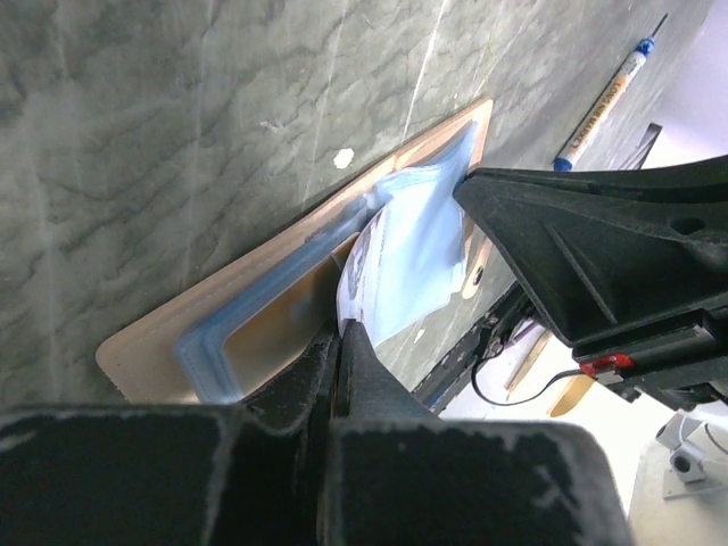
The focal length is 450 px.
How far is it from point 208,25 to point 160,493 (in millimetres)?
79

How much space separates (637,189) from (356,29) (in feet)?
0.388

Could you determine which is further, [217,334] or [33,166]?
[217,334]

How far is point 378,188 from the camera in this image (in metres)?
0.147

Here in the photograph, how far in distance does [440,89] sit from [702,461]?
0.854 m

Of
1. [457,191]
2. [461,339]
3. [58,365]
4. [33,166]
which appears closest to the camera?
[33,166]

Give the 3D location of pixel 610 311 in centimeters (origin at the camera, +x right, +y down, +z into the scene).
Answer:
(9.2, 1.3, 16.4)

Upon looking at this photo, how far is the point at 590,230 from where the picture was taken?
159 millimetres

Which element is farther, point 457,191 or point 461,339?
point 461,339

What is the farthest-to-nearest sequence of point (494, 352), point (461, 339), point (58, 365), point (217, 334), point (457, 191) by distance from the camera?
point (494, 352) > point (461, 339) > point (457, 191) > point (217, 334) > point (58, 365)

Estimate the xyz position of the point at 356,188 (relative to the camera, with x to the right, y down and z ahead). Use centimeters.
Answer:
(-0.2, -2.7, 13.9)

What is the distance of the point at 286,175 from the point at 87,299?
54mm

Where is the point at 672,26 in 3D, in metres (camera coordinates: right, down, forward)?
(0.240, -0.193, 0.341)

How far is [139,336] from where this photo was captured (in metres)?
0.104

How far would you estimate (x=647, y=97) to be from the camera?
16.26 inches

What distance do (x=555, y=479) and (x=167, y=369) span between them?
0.106 m

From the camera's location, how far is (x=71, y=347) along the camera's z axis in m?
0.093

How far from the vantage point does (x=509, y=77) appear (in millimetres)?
178

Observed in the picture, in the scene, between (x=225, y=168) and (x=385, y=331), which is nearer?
(x=225, y=168)

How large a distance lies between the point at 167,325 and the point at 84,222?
3.5cm

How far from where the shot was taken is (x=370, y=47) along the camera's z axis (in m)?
0.113

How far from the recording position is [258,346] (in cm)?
13.3

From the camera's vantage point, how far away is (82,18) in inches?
2.59
